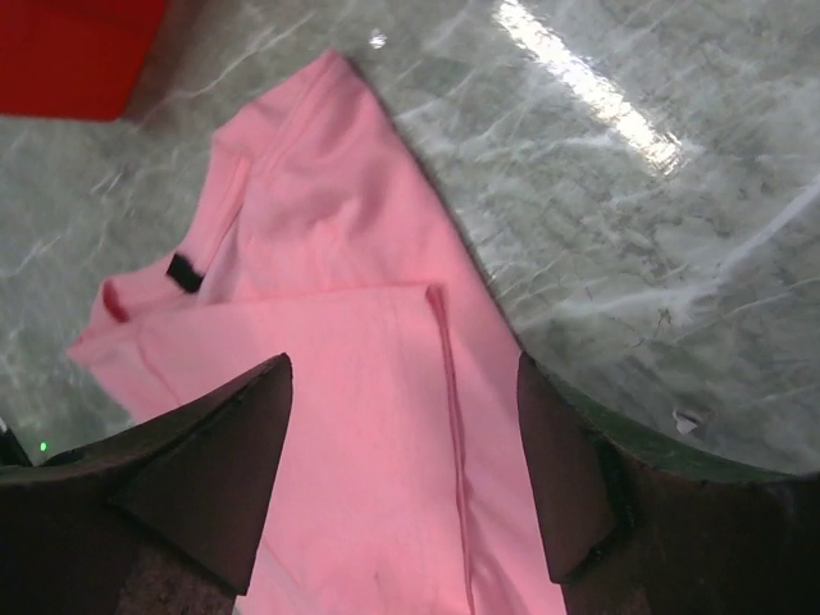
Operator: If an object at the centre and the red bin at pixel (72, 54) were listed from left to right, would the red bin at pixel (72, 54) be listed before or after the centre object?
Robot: before
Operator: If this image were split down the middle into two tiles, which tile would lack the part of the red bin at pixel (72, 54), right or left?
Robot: right
